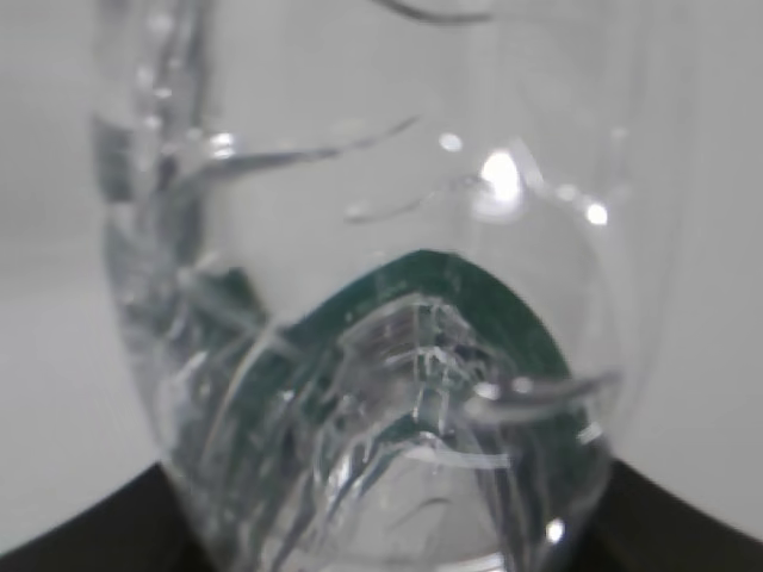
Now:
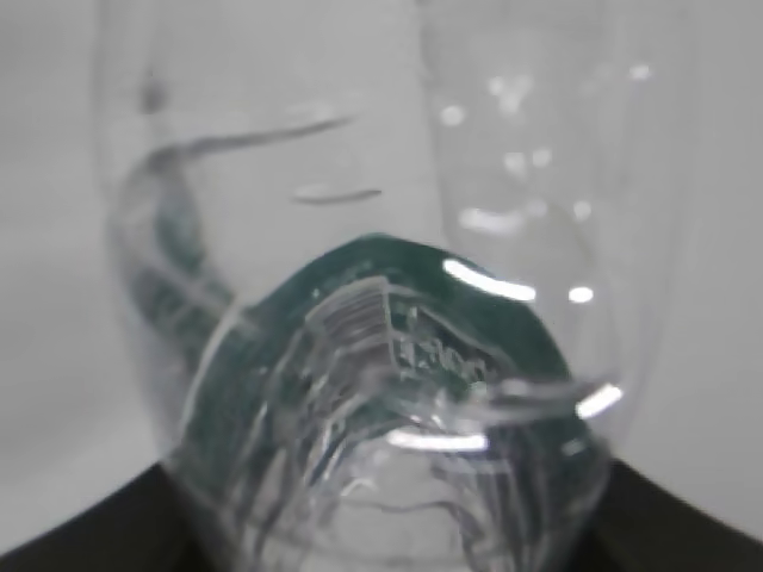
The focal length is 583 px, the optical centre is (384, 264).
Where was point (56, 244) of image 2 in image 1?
[29, 48]
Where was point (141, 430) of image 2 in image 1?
[49, 276]
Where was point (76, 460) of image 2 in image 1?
out of view
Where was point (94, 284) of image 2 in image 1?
[54, 107]
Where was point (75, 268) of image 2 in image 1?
[40, 82]
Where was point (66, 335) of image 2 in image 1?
[5, 148]
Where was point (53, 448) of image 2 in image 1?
out of view
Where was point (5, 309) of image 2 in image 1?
out of view
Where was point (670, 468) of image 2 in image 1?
hidden
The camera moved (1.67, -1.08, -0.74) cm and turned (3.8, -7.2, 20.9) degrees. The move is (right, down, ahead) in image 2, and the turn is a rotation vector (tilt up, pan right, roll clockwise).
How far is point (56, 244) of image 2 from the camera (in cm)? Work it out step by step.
In image 1: (29, 48)
Lens distortion: small
Corrected for the turn = (29, 48) rotated by (-3.8, 7.2, -20.9) degrees = (84, 219)
Disparity in x = 84 − 56 = 28 px
Pixels from centre = 84 − 384 = -300 px
Depth = (focal length × move right − pixels from centre × move ahead) ÷ disparity = (583 × 1.67 − (-300) × (-0.74)) ÷ 28 = (973.61 − 222) ÷ 28 = 751.61 ÷ 28 = 26.8 cm
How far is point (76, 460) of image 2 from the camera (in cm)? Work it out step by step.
In image 1: out of view, so can't triangulate
Depth ≈ 26.7 cm
